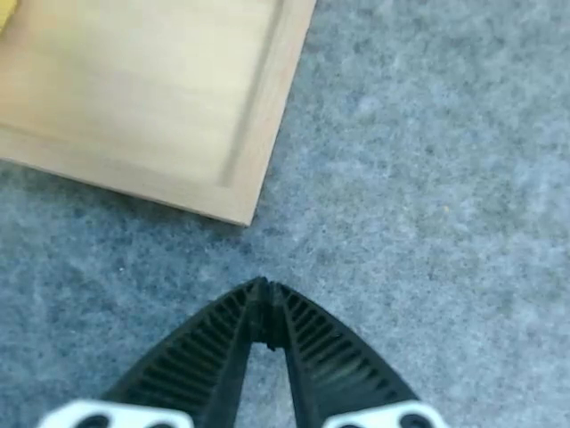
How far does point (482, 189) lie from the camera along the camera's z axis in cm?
14.3

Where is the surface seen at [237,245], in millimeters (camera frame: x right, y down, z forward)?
(-20, 11, 137)

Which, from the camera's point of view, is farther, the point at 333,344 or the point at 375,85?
the point at 375,85

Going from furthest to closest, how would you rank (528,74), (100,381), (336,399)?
(528,74) → (100,381) → (336,399)

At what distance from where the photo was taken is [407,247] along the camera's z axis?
13.9cm

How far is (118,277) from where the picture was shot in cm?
13.4

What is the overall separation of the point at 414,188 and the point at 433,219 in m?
0.013

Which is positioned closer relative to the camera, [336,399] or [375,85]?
[336,399]

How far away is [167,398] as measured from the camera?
0.262 feet

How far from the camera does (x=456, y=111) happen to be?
0.147 metres

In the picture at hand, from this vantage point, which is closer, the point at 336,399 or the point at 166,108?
the point at 336,399

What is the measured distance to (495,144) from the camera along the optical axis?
145 mm

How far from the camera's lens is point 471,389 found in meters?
0.133

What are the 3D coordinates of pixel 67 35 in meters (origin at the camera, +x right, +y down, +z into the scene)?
(-0.082, -0.064, 0.144)

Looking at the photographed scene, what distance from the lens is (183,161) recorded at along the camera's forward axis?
13.7cm

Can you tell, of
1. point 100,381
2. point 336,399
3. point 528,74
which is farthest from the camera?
point 528,74

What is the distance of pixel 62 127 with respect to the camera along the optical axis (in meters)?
0.139

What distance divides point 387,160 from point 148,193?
0.084m

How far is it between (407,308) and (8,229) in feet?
0.450

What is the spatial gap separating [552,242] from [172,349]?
129 mm

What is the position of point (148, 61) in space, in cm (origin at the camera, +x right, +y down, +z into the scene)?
(-5.3, -5.4, 14.4)

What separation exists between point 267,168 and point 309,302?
0.053 meters

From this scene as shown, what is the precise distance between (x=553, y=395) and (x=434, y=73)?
0.118 m
